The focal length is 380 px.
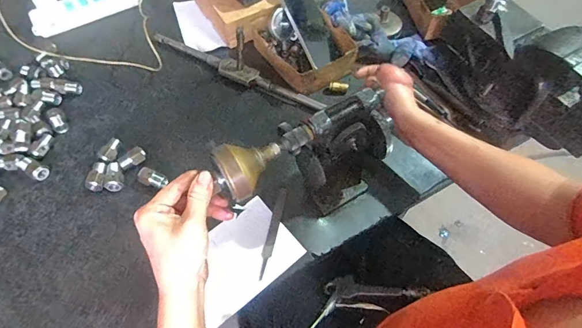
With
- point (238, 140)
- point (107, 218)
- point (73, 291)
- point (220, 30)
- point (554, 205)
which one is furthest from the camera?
point (220, 30)

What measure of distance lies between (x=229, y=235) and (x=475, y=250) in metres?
0.909

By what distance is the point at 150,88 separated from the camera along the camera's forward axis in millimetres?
679

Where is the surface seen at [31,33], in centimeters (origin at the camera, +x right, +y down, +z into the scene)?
(-50.6, -25.5, 73.3)

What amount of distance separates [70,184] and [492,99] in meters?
0.700

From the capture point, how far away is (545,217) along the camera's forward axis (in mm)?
450

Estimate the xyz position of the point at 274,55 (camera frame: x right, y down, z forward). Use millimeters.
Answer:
(-31, -196, 682)

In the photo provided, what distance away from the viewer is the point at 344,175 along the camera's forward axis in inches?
22.53

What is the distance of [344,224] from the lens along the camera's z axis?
549 mm

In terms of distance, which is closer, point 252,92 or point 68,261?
point 68,261

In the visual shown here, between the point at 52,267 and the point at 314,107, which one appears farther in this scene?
the point at 314,107

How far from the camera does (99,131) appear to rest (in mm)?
628

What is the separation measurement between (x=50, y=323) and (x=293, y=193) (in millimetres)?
352

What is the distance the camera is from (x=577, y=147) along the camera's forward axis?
22.94 inches

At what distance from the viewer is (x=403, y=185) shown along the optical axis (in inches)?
23.05

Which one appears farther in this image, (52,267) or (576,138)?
(576,138)

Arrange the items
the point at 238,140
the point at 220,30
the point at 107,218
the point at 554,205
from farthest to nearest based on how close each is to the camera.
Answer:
the point at 220,30, the point at 238,140, the point at 107,218, the point at 554,205

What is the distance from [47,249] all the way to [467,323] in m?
0.523

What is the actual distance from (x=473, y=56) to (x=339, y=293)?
465 millimetres

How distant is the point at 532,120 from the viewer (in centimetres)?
61.3

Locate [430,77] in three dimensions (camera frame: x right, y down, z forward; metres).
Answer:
(0.260, -0.161, 0.701)

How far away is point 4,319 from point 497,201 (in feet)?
2.098

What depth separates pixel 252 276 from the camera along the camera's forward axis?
0.503m
